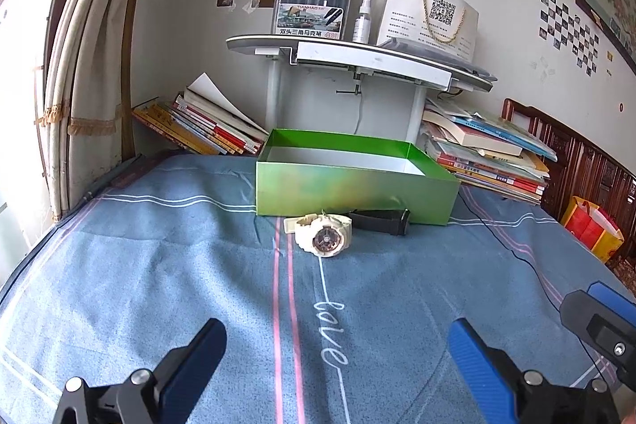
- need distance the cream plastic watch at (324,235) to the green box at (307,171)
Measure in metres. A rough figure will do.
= 0.09
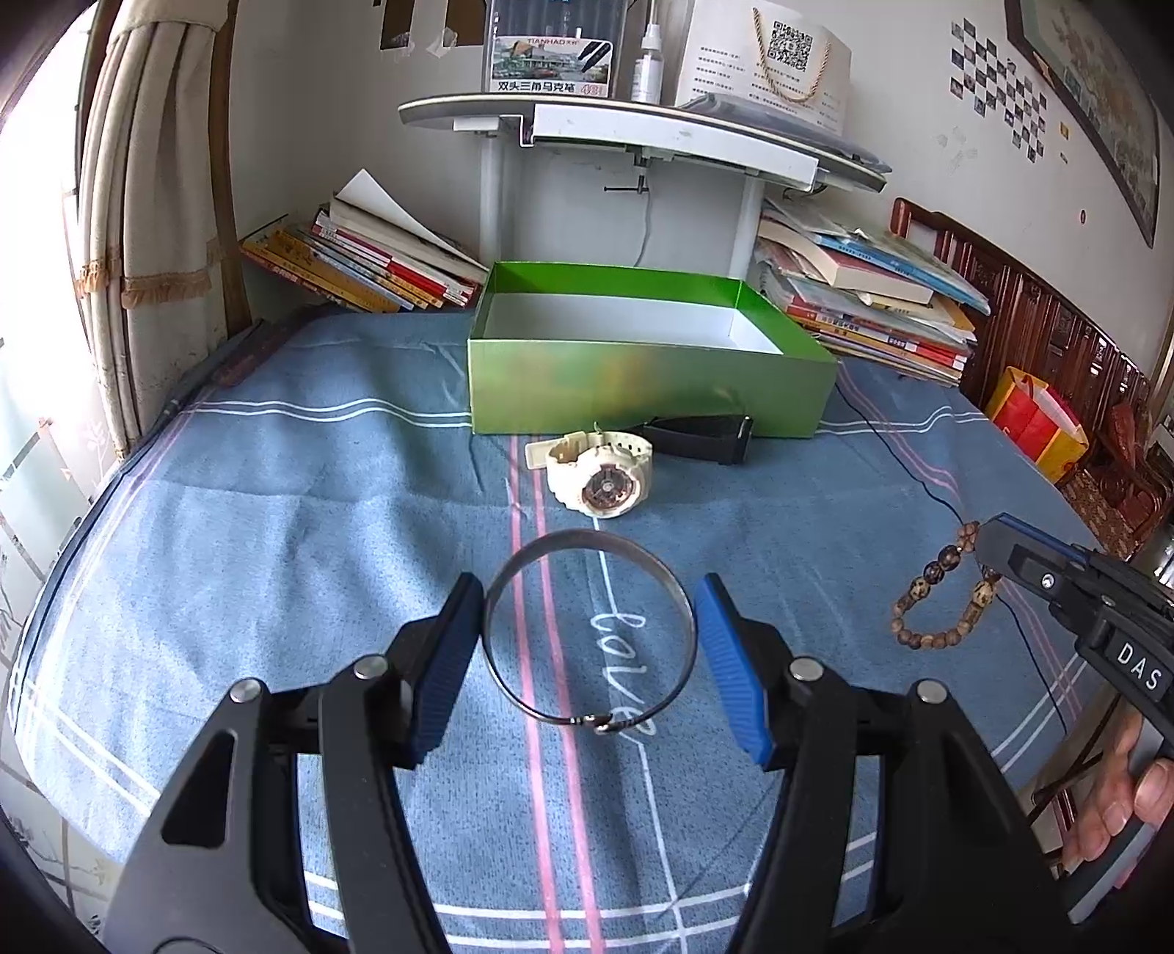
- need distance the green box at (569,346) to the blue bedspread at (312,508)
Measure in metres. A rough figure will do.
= 0.19
